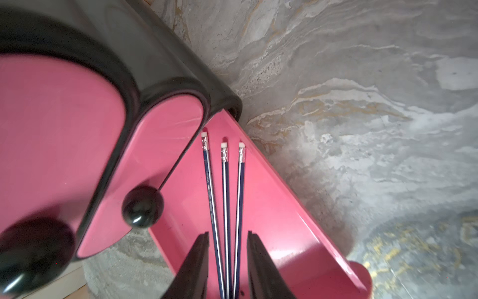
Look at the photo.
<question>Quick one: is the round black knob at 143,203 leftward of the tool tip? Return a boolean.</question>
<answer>True</answer>
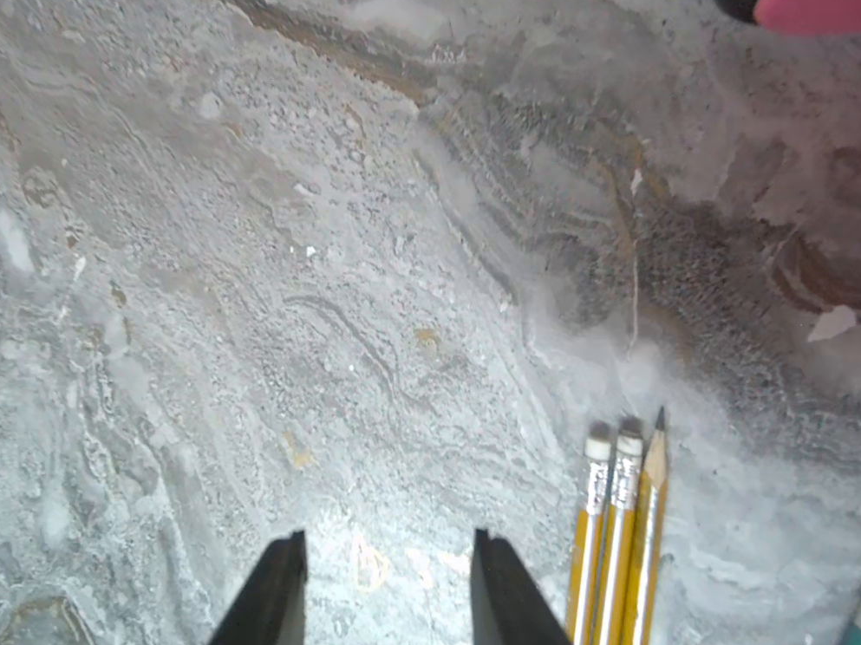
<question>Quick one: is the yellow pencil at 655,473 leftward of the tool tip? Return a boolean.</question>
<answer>False</answer>
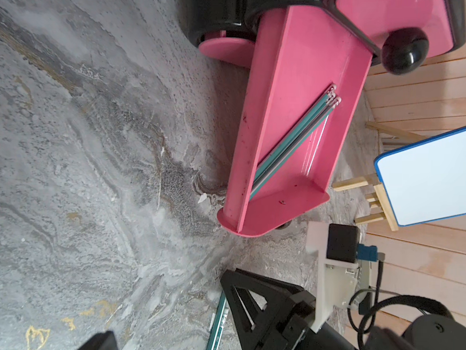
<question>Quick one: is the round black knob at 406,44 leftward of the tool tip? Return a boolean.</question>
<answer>False</answer>
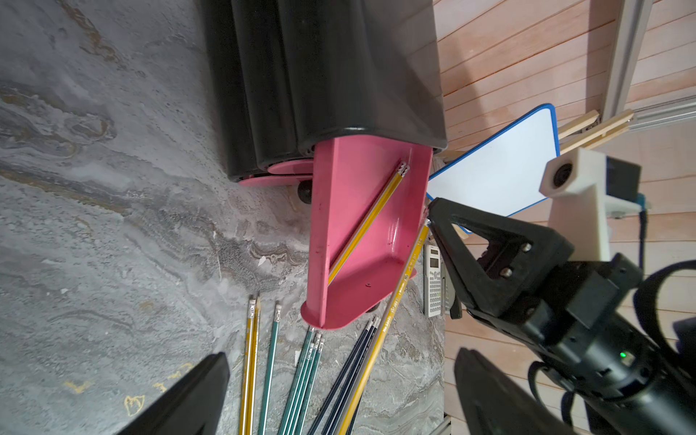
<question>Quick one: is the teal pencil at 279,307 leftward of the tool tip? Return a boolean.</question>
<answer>True</answer>
